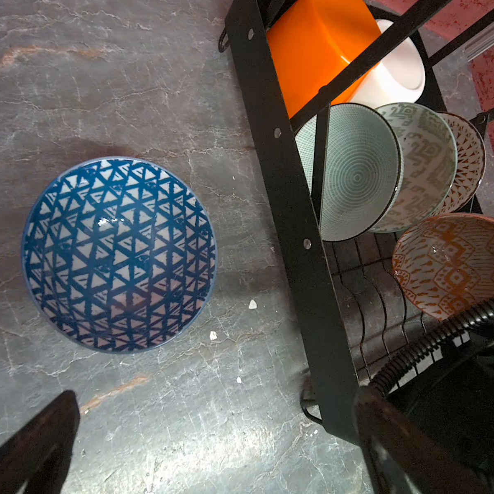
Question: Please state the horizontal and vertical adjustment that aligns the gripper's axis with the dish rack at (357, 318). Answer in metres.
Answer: Go 0.153 metres to the right and 0.109 metres down.

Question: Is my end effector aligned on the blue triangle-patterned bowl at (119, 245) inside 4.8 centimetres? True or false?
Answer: False

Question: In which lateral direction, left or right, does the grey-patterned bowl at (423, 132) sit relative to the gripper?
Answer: Right, judging by the image.

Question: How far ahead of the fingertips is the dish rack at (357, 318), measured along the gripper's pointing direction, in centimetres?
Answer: Still 16.8 centimetres.

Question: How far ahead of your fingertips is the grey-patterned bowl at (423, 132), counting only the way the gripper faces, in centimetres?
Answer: That'd be 23.1 centimetres.

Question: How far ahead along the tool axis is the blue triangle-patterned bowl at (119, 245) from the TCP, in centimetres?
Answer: Still 13.5 centimetres.

